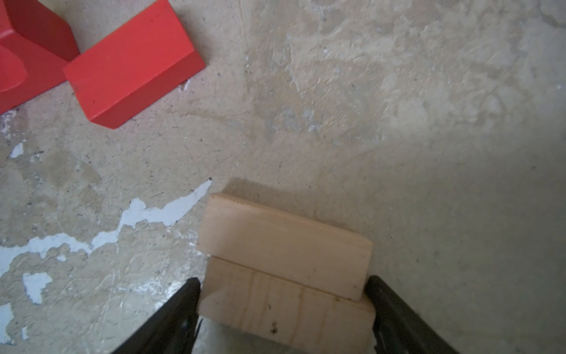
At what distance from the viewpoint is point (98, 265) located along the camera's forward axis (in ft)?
0.35

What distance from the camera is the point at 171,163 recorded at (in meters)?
0.11

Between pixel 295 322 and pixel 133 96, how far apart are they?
0.399 ft

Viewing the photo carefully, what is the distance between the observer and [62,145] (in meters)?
0.11

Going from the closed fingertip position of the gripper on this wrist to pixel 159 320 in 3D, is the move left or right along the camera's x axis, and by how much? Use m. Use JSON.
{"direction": "left", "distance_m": 0.043}

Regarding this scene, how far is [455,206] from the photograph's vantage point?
0.10 metres

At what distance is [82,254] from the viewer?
4.18 inches

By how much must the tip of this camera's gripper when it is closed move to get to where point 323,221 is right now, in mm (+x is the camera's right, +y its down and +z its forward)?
(22, -29, 7)

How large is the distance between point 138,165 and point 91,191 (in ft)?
0.10

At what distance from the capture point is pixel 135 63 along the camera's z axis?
9.5cm

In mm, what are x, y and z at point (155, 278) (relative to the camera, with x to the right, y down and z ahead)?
(-66, 50, 104)

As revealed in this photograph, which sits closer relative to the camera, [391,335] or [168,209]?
[391,335]

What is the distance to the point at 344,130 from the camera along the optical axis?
0.338 ft

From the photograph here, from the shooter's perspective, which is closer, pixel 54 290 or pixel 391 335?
pixel 391 335

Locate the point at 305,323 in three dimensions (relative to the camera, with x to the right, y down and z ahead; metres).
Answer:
(0.009, 0.056, 0.081)

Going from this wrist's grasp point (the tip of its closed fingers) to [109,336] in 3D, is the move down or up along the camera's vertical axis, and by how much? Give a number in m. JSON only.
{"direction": "down", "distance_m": 0.028}

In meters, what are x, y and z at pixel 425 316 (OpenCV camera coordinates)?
(0.070, 0.064, 0.097)

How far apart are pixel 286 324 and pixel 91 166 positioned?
12.5 cm

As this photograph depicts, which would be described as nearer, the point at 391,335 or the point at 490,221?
the point at 391,335

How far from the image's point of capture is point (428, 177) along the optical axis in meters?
0.10

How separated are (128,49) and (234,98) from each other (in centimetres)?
5.3

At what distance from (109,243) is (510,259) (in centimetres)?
20.3

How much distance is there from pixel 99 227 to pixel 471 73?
208mm

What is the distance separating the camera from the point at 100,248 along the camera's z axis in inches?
4.17

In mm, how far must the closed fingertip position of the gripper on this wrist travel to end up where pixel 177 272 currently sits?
54
